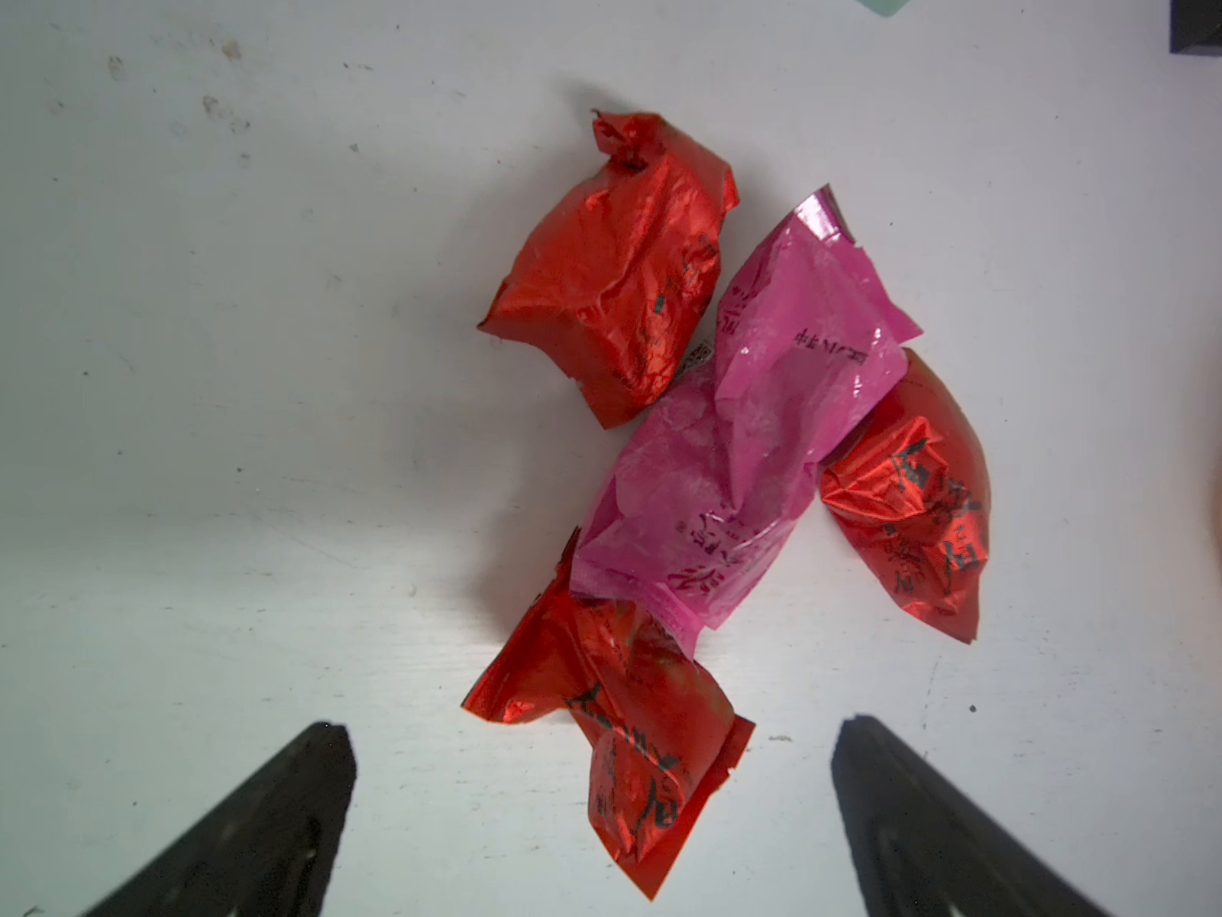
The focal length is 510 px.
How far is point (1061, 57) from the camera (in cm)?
19.8
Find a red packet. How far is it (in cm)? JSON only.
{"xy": [903, 488], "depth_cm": 16.6}
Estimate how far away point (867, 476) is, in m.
0.165
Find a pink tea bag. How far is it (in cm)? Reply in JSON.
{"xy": [705, 498], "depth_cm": 13.6}
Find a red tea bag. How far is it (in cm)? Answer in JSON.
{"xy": [593, 660], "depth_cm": 13.6}
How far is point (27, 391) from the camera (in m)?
0.132
